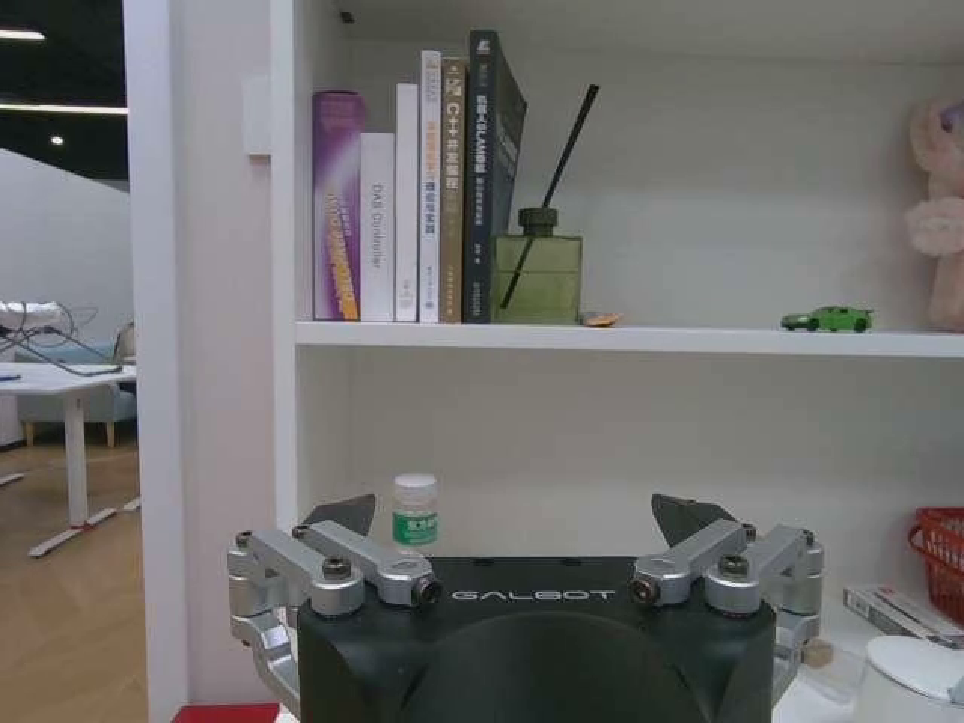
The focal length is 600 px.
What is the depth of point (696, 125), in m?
0.713
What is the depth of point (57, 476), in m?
3.664
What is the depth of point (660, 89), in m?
0.706
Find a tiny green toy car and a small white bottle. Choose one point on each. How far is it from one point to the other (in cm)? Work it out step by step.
Tiny green toy car: at (827, 318), depth ≈ 55.7 cm
Small white bottle: at (413, 509), depth ≈ 52.9 cm
Difference across the image ≈ 42.5 cm
Depth difference = 55.7 - 52.9 = 2.8 cm
Distance = √(difference across the image² + depth difference²) = √(42.5² + 2.8²) = 42.6 cm
